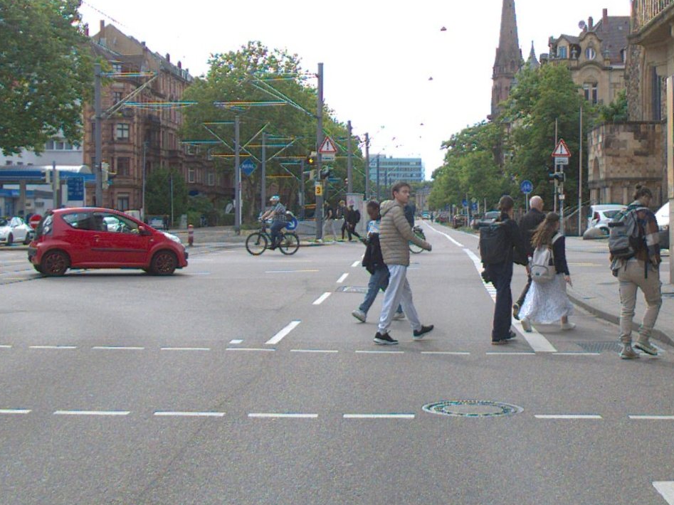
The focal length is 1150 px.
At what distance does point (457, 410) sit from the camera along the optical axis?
8.71 metres

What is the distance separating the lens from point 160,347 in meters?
12.7

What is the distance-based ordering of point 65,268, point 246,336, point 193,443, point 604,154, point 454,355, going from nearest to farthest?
1. point 193,443
2. point 454,355
3. point 246,336
4. point 65,268
5. point 604,154

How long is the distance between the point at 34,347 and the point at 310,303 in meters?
7.10

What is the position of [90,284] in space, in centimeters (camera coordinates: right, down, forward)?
(-484, 60, 2328)

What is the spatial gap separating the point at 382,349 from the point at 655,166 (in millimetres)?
61756

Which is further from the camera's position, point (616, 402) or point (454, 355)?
point (454, 355)

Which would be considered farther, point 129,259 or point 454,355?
point 129,259

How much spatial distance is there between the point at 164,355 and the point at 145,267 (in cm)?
1422

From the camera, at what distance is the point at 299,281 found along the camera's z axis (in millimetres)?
24967

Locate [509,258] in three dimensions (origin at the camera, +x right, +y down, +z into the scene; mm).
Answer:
(2007, 68, 13278)

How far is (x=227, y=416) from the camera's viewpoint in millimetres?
8410

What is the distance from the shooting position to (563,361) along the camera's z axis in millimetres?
11497

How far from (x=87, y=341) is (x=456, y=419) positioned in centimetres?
634

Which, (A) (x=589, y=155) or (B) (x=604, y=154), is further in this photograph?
(A) (x=589, y=155)

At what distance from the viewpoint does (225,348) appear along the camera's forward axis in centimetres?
1257

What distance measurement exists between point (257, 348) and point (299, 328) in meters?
2.30

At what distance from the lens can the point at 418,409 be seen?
8652 mm

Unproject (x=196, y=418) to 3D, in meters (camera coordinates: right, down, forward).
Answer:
(-0.98, 1.11, 8.30)

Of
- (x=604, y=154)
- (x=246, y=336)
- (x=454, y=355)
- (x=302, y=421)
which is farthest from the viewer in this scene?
(x=604, y=154)

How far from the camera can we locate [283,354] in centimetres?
1205

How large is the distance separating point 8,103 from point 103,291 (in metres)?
59.2

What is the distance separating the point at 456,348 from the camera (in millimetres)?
12867
